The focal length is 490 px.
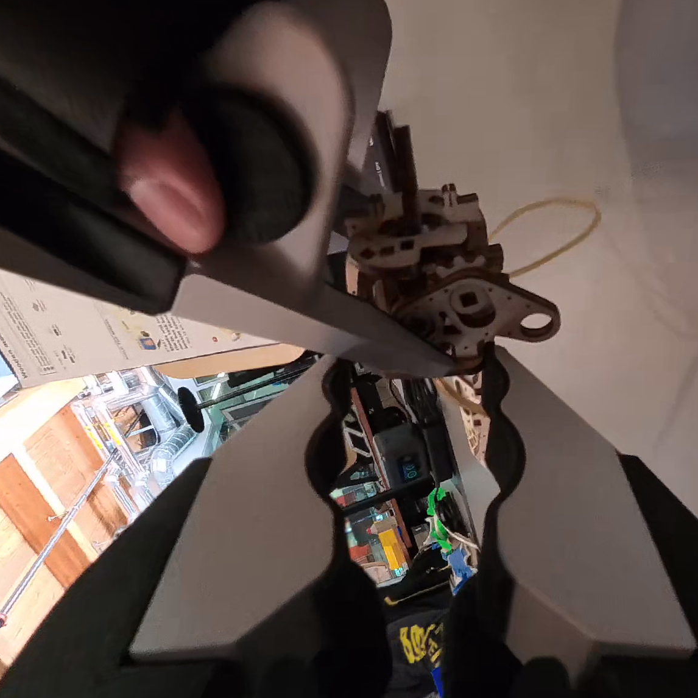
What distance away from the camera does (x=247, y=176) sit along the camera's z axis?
98 millimetres

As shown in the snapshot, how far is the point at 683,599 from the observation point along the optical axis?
5.8 centimetres

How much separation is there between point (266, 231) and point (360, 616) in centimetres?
21.8

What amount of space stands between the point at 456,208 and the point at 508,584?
0.309ft

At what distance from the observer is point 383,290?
13.0 cm

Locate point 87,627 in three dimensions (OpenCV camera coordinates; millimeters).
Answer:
(-34, 37, 67)

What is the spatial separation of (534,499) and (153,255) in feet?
0.27

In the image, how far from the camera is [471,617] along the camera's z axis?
1.163 feet

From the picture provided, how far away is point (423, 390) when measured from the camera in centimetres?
56.6

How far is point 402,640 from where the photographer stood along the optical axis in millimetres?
1110

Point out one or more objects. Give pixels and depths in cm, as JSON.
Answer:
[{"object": "small wooden model", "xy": [445, 276], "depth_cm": 12.0}]

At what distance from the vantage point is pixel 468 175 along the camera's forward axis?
0.28 metres

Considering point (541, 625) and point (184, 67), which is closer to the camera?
point (541, 625)

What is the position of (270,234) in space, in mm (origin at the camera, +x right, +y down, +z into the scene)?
(-14, -22, 104)

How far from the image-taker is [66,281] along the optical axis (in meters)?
0.10

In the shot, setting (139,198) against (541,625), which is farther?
(139,198)

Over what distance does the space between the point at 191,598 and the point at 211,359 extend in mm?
560
